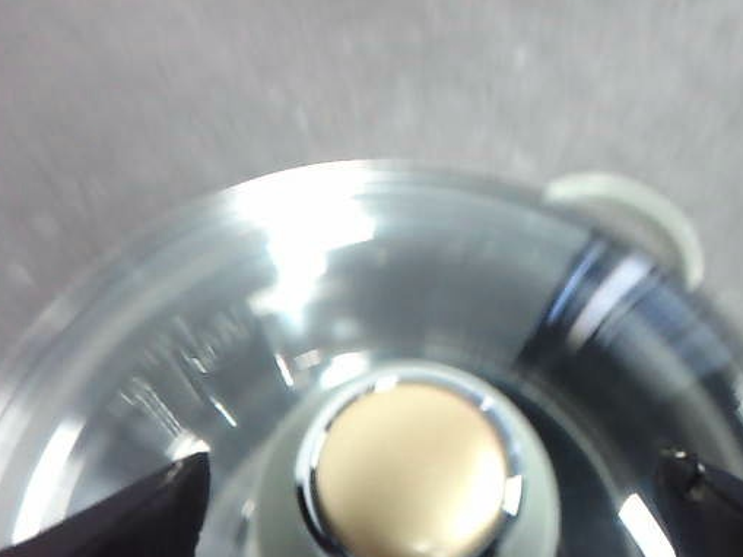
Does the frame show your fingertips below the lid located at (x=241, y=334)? Yes.
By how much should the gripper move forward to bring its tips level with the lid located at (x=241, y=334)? Still 9.8 cm.
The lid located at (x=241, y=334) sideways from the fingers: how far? For the lid located at (x=241, y=334): 6.6 cm left.
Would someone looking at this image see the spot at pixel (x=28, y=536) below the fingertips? Yes.
